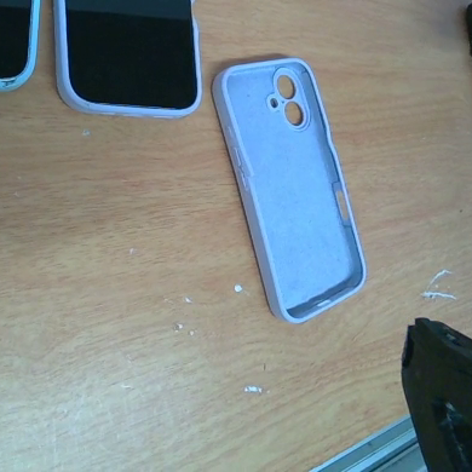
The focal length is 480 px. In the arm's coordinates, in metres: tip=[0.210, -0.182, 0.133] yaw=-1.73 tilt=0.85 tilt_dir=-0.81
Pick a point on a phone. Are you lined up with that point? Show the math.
Phone: at (127, 30)
Going straight down, the gripper lands at: (13, 303)
Error right in the image ≈ 0.042 m
Error up in the image ≈ 0.130 m
Image right, in the arm's axes = (cos(yaw), sin(yaw)) = (cos(-1.73), sin(-1.73)) = (-0.159, -0.987)
Image up, in the arm's axes = (-sin(yaw), cos(yaw)) = (0.987, -0.159)
Move = error right · image right + error up · image up = 0.042 · (-0.159, -0.987) + 0.130 · (0.987, -0.159) = (0.122, -0.062) m
New position = tip + move = (0.210, -0.182) + (0.122, -0.062) = (0.332, -0.244) m
Distance to move = √(0.122² + (-0.062)²) = 0.137 m
Lined up (within 0.02 m)? 0.137 ≥ 0.02, so no
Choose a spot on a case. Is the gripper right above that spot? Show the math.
Case: at (286, 163)
Going straight down, the gripper lands at: (13, 303)
Error right in the image ≈ 0.155 m
Error up in the image ≈ 0.079 m
Image right, in the arm's axes = (cos(yaw), sin(yaw)) = (cos(-1.73), sin(-1.73)) = (-0.159, -0.987)
Image up, in the arm's axes = (-sin(yaw), cos(yaw)) = (0.987, -0.159)
Move = error right · image right + error up · image up = 0.155 · (-0.159, -0.987) + 0.079 · (0.987, -0.159) = (0.053, -0.166) m
New position = tip + move = (0.210, -0.182) + (0.053, -0.166) = (0.263, -0.348) m
Distance to move = √(0.053² + (-0.166)²) = 0.174 m
Lined up (within 0.02 m)? 0.174 ≥ 0.02, so no
